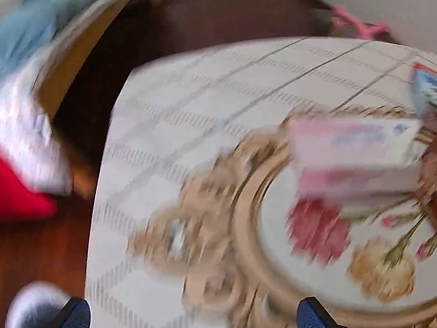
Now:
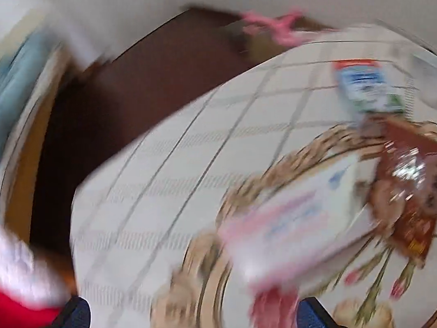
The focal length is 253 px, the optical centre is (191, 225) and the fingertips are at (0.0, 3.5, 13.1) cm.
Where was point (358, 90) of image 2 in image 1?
[430, 88]
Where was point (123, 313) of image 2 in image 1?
[151, 179]
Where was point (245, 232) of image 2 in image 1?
[318, 129]
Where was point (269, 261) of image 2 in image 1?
[331, 160]
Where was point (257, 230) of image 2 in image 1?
[329, 132]
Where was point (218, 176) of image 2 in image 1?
[289, 95]
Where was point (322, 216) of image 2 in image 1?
[384, 147]
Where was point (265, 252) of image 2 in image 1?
[329, 151]
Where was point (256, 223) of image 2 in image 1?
[327, 127]
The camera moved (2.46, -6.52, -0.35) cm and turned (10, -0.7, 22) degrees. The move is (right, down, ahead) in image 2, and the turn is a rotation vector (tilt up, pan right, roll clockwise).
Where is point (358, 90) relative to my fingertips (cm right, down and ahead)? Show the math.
Match in image 1: (430, 88)
Lens distortion: too large to triangulate
Estimated depth ≈ 14.8 cm
Right of the camera ≈ 13.4 cm
Down from the camera ≈ -10.8 cm
Offset = (right, down, depth) - fingertips = (13.4, -10.8, 14.8) - (0.0, 3.5, 13.1) = (13.4, -14.3, 1.7) cm
Would the fingertips close on that exact spot? no
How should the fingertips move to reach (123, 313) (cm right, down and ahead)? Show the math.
Match in image 1: (151, 179)
Lens distortion: too large to triangulate
Estimated depth ≈ 20.8 cm
Right of the camera ≈ -6.0 cm
Down from the camera ≈ 7.8 cm
Offset = (right, down, depth) - fingertips = (-6.0, 7.8, 20.8) - (0.0, 3.5, 13.1) = (-6.0, 4.3, 7.7) cm
Would the fingertips close on that exact spot? no
